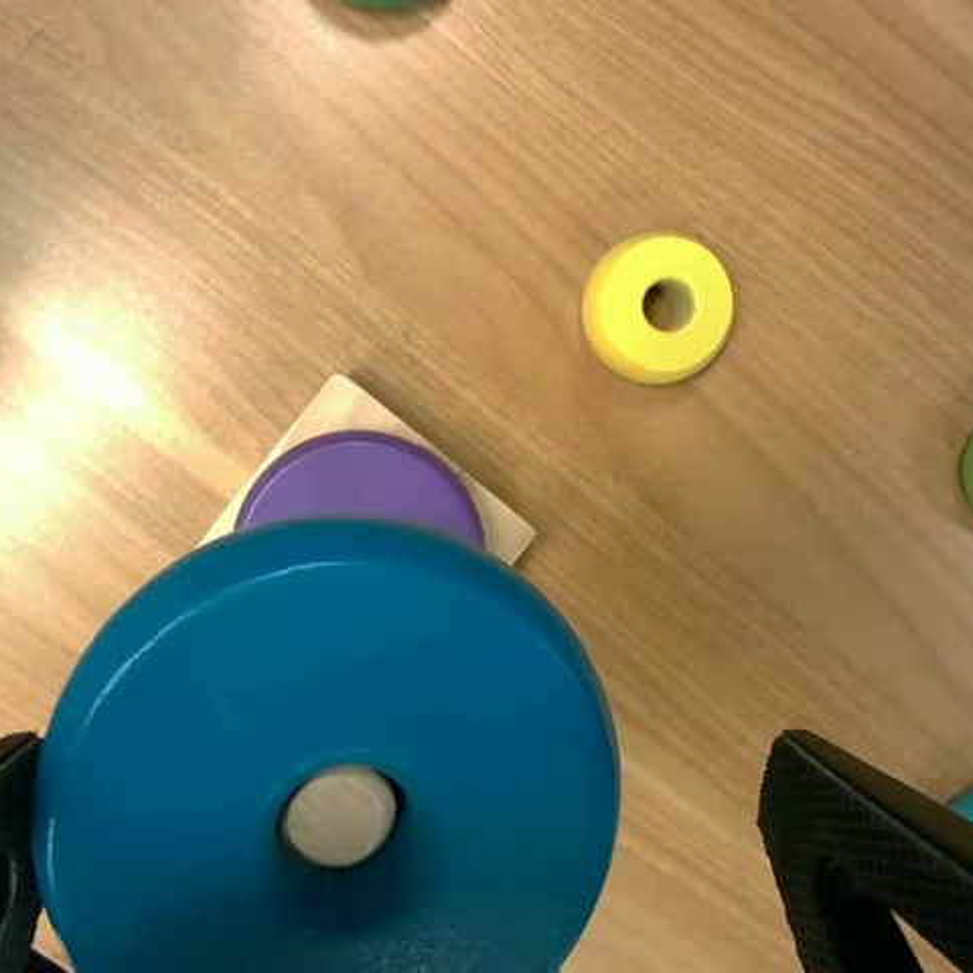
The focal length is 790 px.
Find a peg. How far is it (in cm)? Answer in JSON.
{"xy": [341, 817], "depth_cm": 8.3}
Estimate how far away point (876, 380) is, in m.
0.276
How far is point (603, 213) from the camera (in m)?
0.267
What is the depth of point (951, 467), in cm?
28.0
